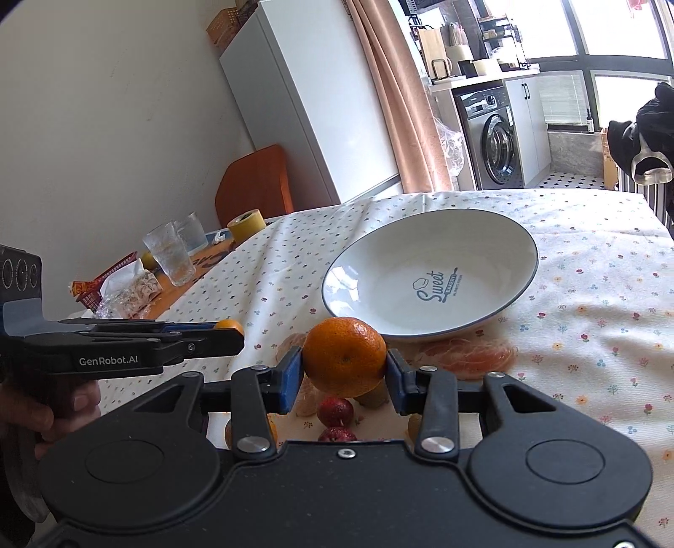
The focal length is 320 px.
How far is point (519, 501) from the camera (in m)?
0.036
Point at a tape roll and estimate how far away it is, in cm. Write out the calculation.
Location: (247, 225)
Edges: (231, 234), (262, 216)
Apparent size = sqrt((262 - 231)^2 + (234 - 216)^2) = 36 px
Actual size: about 7.7 cm
Depth = focal length * actual size / apparent size = 320 * 7.7 / 36 = 68.4 cm
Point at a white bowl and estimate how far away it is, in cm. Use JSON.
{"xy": [431, 275], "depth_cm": 31.4}
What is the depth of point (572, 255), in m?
0.259
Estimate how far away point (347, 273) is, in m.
0.335
